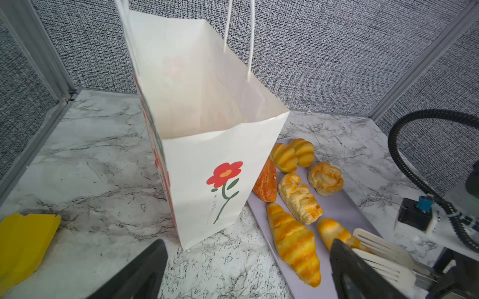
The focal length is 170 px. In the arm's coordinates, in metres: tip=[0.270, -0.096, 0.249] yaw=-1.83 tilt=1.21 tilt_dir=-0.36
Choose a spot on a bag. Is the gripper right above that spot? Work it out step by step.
Bag: at (178, 79)
Spot straight below the gripper: (208, 292)
Offset right in the picture ≈ -0.101 m
Offset up in the picture ≈ 0.256 m
Picture right, in the arm's axes = (cos(yaw), sin(yaw)) = (cos(-1.83), sin(-1.83)) = (-0.256, -0.967)
Picture up, in the arm's axes = (-sin(yaw), cos(yaw)) = (0.967, -0.256)
Move = offset right × picture right + offset up × picture up = -0.101 × (-0.256, -0.967) + 0.256 × (0.967, -0.256) = (0.273, 0.032) m
New position = tip + move = (0.270, -0.096) + (0.273, 0.032) = (0.543, -0.064) m
Distance to move = √(0.273² + 0.032²) = 0.275 m
Lined up (within 0.02 m)? 0.275 ≥ 0.02, so no
